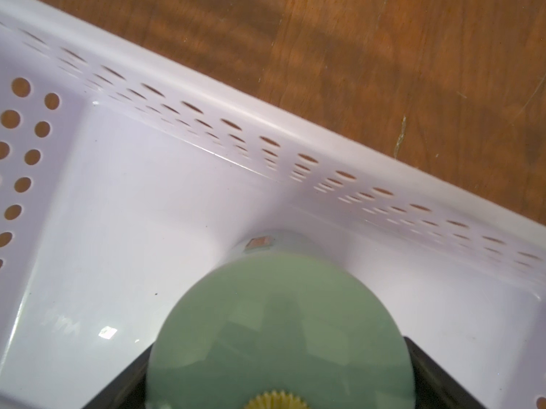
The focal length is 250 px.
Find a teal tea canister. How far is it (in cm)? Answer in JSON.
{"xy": [279, 355], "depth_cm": 6.4}
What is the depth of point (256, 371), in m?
0.06
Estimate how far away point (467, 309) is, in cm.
15.6
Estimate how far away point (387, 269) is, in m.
0.15
